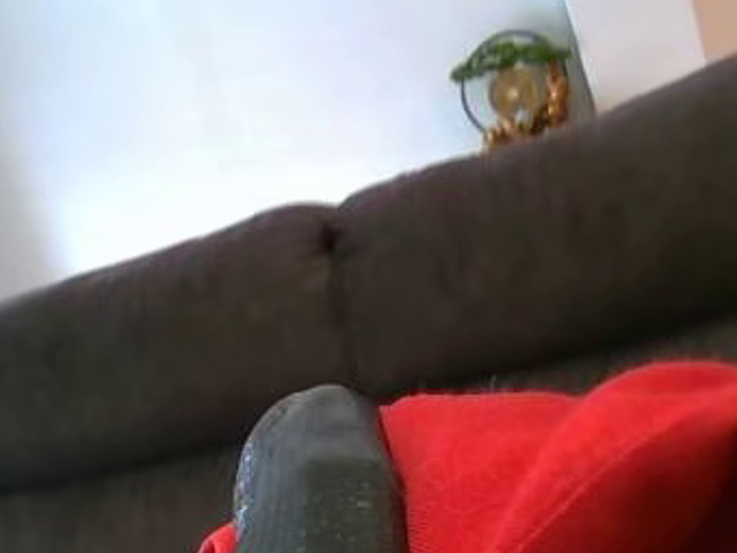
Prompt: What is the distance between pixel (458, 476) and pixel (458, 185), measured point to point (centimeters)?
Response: 78.6 cm

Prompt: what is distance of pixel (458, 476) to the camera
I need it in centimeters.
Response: 6.7 cm

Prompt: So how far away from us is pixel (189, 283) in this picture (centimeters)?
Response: 89.4 cm

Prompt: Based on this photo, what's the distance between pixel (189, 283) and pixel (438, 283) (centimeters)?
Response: 25.5 cm

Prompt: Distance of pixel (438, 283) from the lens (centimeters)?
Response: 83.0 cm

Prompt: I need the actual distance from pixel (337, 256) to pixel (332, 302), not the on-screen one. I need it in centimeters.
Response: 4.5 cm

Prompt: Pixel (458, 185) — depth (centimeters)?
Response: 84.3 cm

